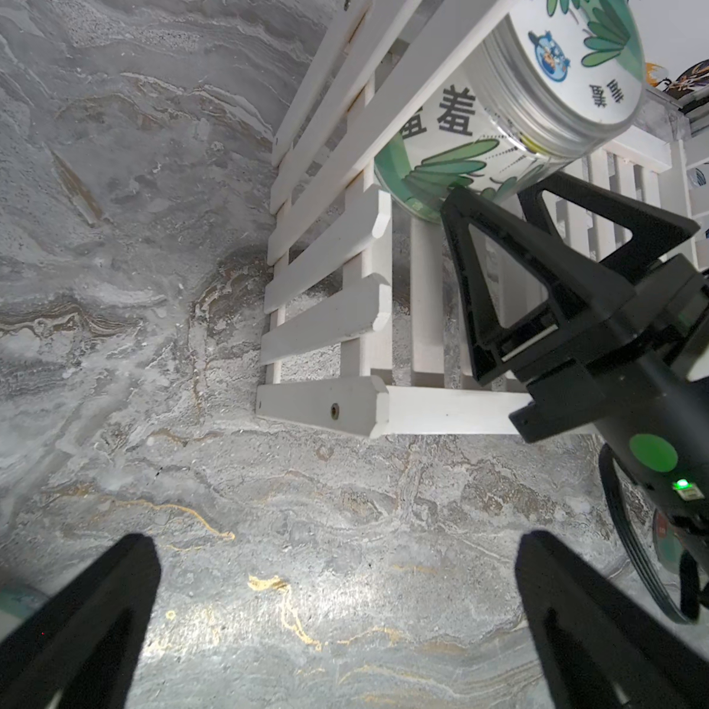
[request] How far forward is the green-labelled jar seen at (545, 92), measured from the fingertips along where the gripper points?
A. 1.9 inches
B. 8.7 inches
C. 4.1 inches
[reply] C
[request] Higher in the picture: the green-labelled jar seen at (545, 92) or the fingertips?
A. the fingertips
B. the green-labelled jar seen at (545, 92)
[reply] B
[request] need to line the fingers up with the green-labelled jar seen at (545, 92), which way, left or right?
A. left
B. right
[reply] B
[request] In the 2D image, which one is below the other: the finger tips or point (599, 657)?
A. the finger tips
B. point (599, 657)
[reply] B
